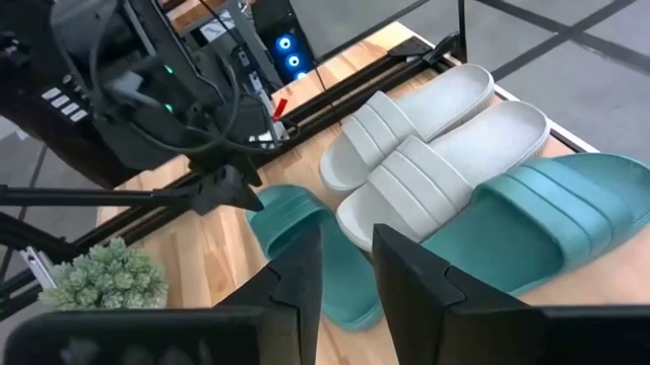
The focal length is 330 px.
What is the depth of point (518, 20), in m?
1.77
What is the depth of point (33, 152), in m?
3.03
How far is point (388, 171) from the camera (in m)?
0.37
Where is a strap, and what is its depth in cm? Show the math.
Pixel: (416, 180)
Endpoints: (392, 153), (450, 218)
Size in pixels = √((450 - 392)² + (218 - 153)²) = 87 px
Actual size ≈ 9.5 cm
Depth = focal length × actual size / size in pixels = 330 × 9.5 / 87 = 36.0 cm
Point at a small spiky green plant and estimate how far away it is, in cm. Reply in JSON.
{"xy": [112, 279], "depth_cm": 39.5}
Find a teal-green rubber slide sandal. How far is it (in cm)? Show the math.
Pixel: (554, 213)
Endpoints: (517, 168), (566, 270)
Size in pixels = √((566 - 517)² + (270 - 168)²) = 113 px
Actual size ≈ 9.9 cm
Depth = focal length × actual size / size in pixels = 330 × 9.9 / 113 = 28.9 cm
